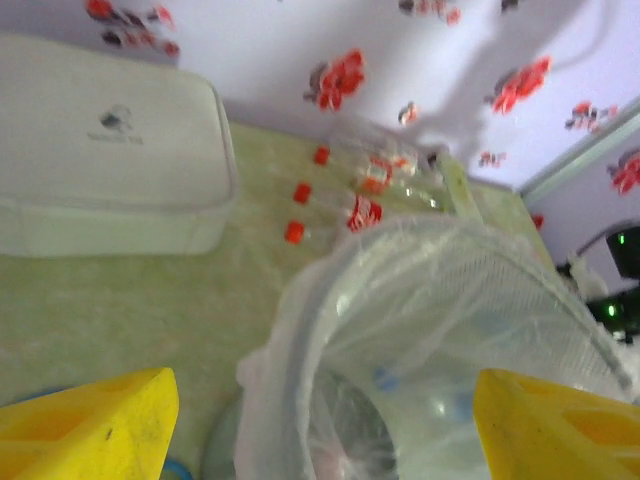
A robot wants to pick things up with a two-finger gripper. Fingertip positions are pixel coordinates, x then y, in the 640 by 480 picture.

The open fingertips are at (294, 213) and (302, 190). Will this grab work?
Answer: Yes

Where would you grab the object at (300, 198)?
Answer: [[284, 196], [309, 205]]

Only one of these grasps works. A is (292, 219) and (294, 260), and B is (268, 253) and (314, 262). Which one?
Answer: A

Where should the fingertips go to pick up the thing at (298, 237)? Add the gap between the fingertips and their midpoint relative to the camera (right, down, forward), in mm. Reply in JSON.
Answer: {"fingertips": [[276, 228], [303, 248]], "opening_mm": 47, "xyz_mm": [-43, -1, 553]}

